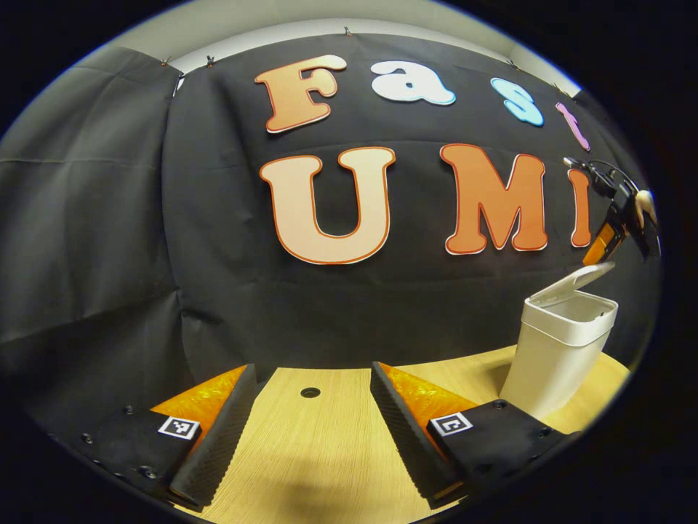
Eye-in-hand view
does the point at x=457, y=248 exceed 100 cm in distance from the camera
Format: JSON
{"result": false}

